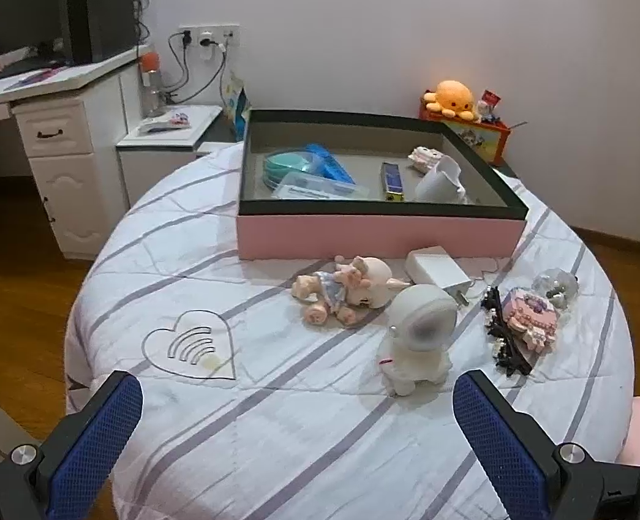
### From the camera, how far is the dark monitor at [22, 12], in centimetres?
approx. 92 centimetres

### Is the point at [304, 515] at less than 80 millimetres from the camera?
no

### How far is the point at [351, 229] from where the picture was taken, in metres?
approx. 0.32 metres

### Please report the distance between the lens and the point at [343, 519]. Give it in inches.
approx. 7 inches

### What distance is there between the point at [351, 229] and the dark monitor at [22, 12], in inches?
approx. 66 inches

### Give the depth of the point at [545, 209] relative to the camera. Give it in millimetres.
approx. 461 millimetres

